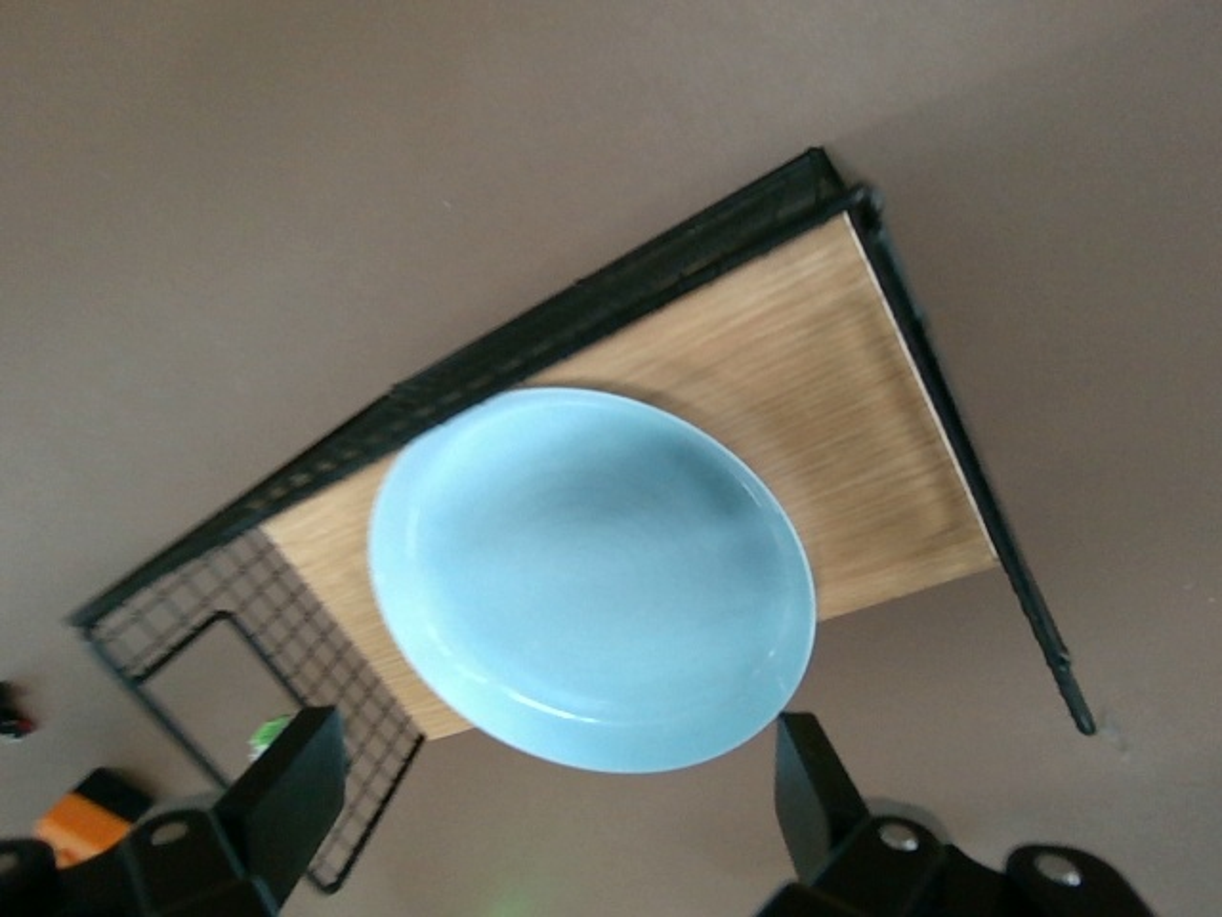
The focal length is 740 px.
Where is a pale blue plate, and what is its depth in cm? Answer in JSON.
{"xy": [592, 581], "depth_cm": 31.6}
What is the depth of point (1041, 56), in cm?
33.4
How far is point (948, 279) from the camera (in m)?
0.383
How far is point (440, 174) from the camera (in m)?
0.415
